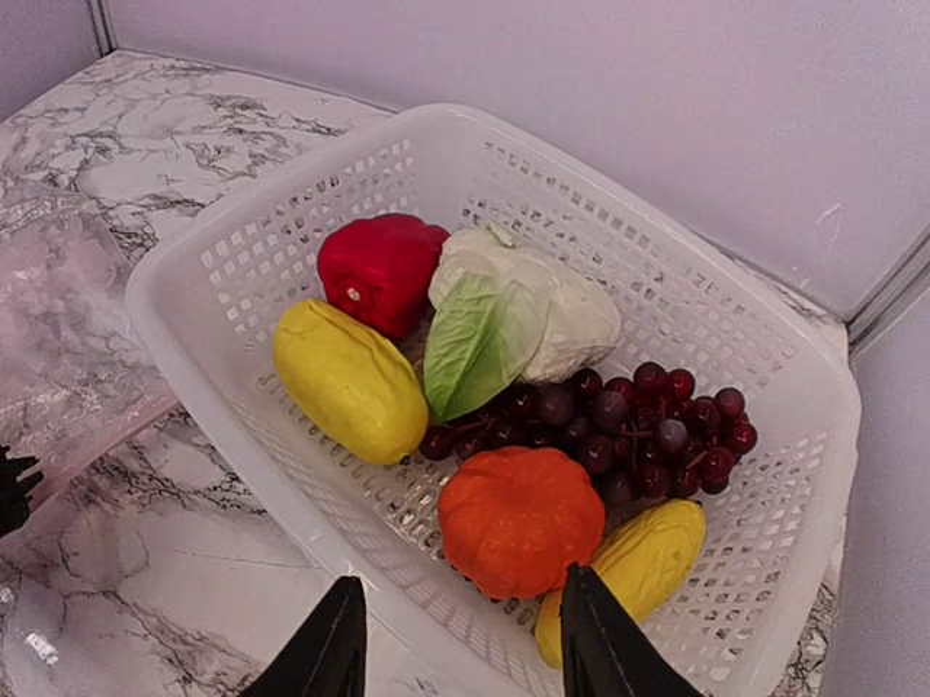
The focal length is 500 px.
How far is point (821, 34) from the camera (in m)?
0.275
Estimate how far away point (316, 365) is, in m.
0.255
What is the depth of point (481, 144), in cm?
33.1
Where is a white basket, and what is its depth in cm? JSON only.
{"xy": [208, 298], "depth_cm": 25.8}
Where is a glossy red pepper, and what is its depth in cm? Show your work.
Pixel: (375, 265)
Endpoints: (319, 252), (428, 285)
Span in pixels = √((428 - 319)² + (285 - 252)²) = 114 px
Real span ≈ 6.8 cm
Distance = focal length · real span / span in pixels = 500 · 6.8 / 114 = 29.8 cm
